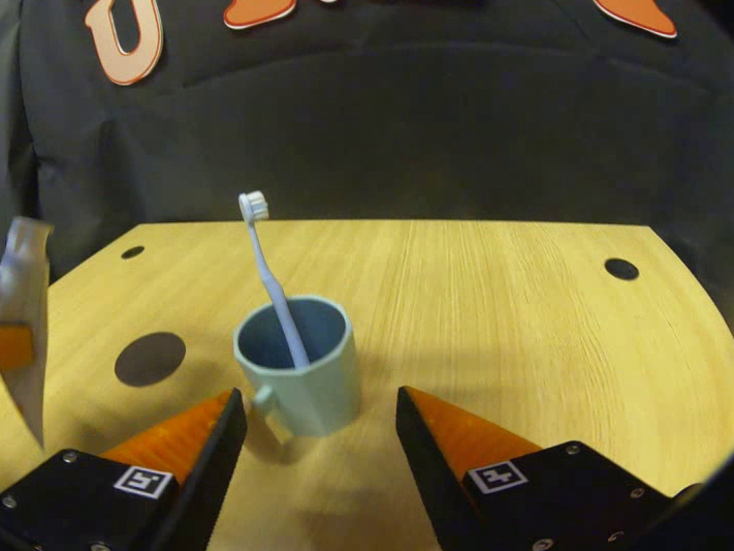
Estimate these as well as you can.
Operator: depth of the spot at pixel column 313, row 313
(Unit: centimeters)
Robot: 22.5 cm
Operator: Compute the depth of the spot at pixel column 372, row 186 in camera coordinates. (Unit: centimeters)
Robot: 48.2 cm
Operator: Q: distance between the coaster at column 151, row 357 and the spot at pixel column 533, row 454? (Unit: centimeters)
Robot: 36.9 cm
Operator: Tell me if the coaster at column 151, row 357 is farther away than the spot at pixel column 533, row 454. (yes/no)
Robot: yes
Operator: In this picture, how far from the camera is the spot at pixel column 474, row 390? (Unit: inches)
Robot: 9.8 in
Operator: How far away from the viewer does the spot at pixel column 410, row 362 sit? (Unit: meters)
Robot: 0.282 m
